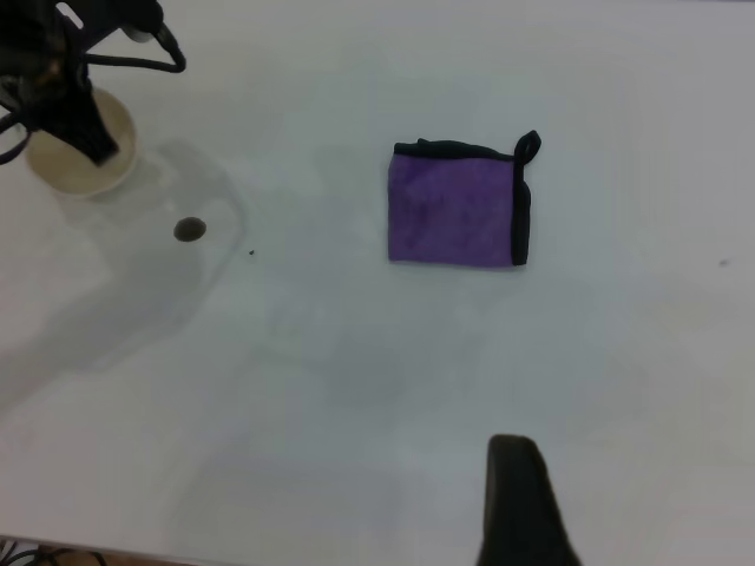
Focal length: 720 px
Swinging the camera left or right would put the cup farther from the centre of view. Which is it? Right.
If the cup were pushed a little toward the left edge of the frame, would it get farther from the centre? Yes.
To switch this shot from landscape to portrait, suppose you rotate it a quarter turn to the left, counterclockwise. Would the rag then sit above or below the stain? Above.
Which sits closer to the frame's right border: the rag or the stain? The rag.
